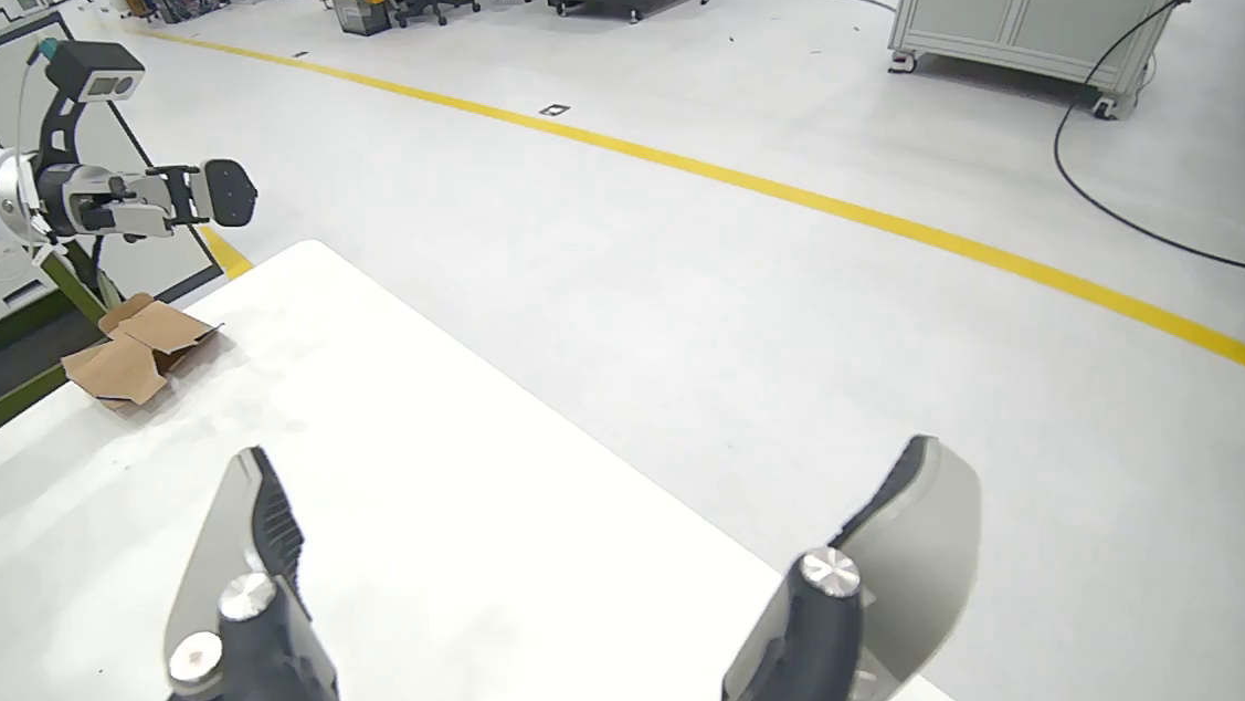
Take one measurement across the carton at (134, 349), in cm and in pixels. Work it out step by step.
Physical size: about 13.6 cm
Edge pixels: (90, 395), (175, 308)
Size in the image = sqrt((175 - 90)^2 + (395 - 308)^2) = 122 px
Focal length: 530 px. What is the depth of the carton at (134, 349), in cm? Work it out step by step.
Depth = focal length * physical size / size in the image = 530 * 13.6 / 122 = 59.1 cm
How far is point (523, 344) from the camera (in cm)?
146.3
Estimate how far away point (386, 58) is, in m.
3.102
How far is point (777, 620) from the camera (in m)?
0.076
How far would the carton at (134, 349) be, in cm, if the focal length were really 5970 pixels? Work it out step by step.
Depth = focal length * physical size / size in the image = 5970 * 13.6 / 122 = 665.5 cm
